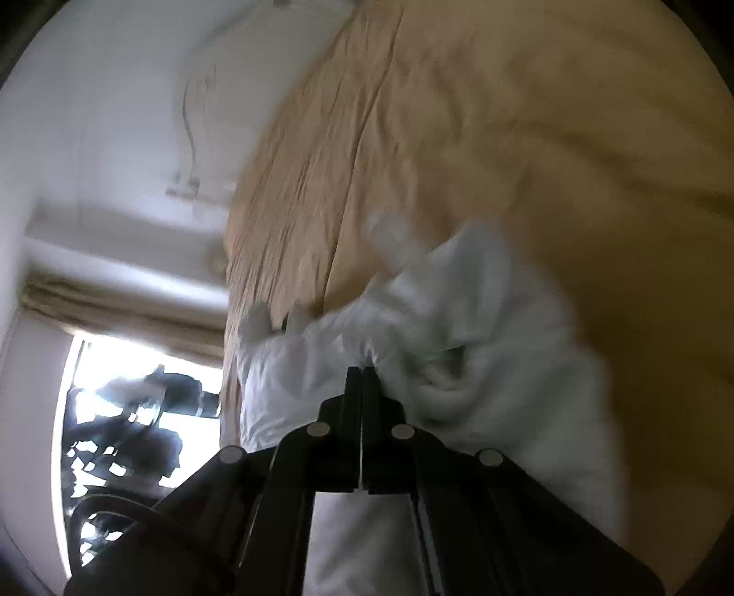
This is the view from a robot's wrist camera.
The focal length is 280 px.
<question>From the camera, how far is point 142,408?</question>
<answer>Close to 1127 millimeters.</answer>
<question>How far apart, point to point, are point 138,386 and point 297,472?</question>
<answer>It comes to 1737 millimeters.</answer>
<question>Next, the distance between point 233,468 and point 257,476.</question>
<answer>About 7 millimeters.</answer>
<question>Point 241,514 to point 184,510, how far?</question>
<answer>roughly 14 millimeters</answer>
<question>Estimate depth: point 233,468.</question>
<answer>Maybe 58 millimeters.</answer>
